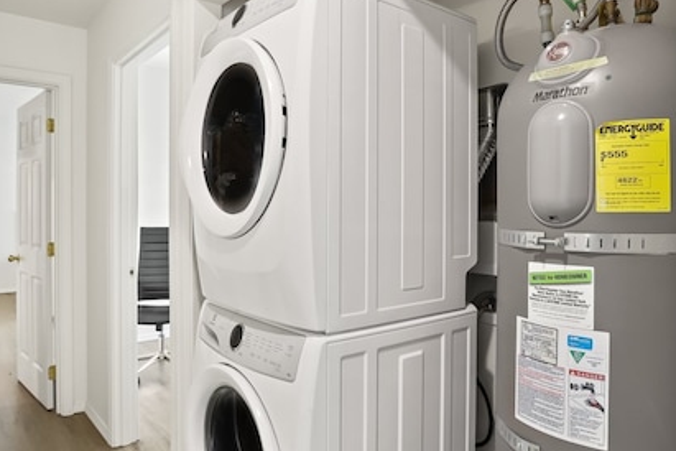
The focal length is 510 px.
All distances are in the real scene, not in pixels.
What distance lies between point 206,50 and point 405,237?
895 millimetres

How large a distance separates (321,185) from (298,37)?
13.7 inches

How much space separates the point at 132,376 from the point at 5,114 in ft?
19.0

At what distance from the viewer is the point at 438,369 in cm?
146

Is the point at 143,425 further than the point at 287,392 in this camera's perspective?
Yes

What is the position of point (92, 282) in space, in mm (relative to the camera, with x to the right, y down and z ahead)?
(-1469, 335, 3058)

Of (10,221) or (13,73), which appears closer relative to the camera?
(13,73)

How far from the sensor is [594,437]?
41.3 inches

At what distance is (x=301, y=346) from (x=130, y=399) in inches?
79.8

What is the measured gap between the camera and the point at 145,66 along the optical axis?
4.39m

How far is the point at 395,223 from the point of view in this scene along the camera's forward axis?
1.34 m

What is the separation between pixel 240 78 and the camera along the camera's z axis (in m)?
1.38

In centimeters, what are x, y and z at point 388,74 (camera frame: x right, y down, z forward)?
(13, -39, 130)

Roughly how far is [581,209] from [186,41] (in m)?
1.52

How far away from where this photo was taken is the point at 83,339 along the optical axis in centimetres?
319

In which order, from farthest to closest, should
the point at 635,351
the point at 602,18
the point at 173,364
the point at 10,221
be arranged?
the point at 10,221 → the point at 173,364 → the point at 602,18 → the point at 635,351

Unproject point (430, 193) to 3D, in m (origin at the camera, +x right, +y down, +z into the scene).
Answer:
(0.25, -0.09, 1.42)

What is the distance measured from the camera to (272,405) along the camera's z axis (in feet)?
4.16

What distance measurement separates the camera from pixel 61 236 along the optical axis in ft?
10.2

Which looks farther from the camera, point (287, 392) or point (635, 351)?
point (287, 392)

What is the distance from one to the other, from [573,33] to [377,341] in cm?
83

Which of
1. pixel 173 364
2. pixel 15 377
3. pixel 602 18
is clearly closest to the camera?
pixel 602 18

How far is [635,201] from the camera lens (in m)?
0.98
